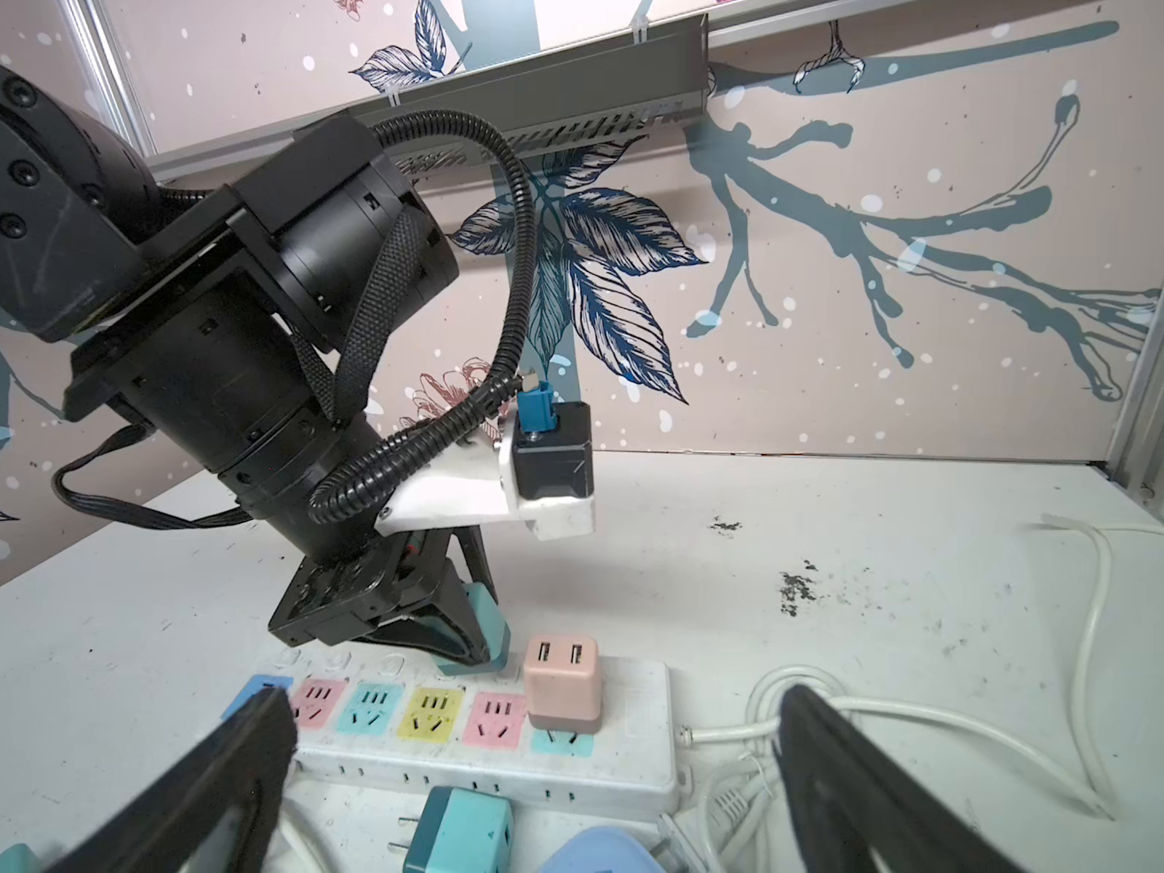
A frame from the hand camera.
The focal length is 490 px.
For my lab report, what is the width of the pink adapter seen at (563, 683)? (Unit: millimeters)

42 mm

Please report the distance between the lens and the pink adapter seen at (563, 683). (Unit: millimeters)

262 mm

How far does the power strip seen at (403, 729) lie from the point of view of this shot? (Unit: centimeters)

29.6 cm

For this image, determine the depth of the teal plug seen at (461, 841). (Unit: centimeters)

24.1 cm

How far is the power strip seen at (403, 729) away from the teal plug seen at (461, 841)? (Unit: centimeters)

7.3 cm

